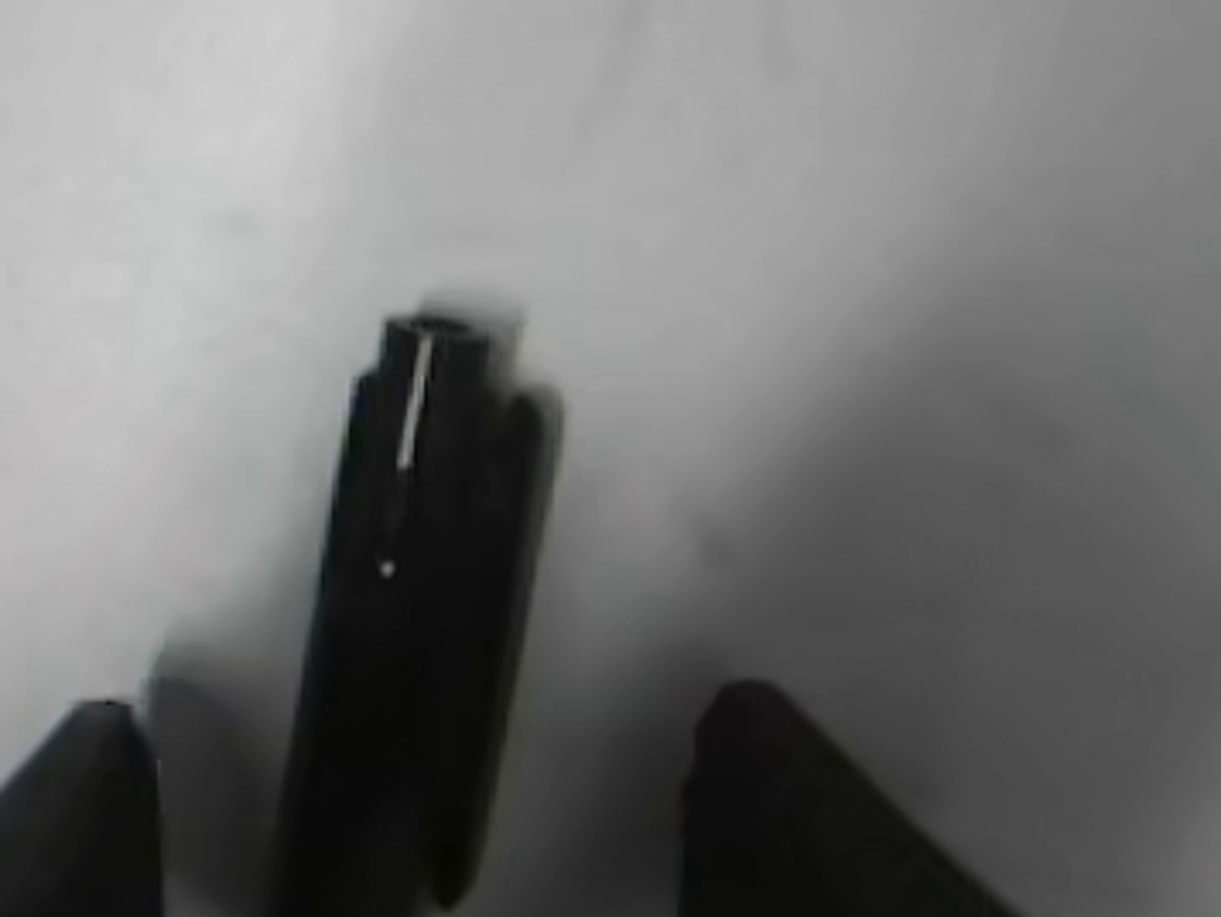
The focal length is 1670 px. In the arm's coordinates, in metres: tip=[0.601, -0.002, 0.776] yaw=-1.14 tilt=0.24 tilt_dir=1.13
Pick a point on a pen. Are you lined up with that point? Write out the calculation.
Pen: pixel (429, 579)
Where the gripper would land: (424, 832)
Error right in the image ≈ 0.002 m
Error up in the image ≈ 0.022 m
Image right, in the arm's axes = (cos(yaw), sin(yaw)) = (cos(-1.14), sin(-1.14)) = (0.418, -0.909)
Image up, in the arm's axes = (-sin(yaw), cos(yaw)) = (0.909, 0.418)
Move = error right * image right + error up * image up = 0.002 * (0.418, -0.909) + 0.022 * (0.909, 0.418) = (0.021, 0.007) m
Goal = tip + move = (0.601, -0.002) + (0.021, 0.007) = (0.622, 0.005) m
Distance to move = sqrt(0.021^2 + 0.007^2) = 0.022 m
Lined up (within 0.02 m)? 0.022 >= 0.02, so no
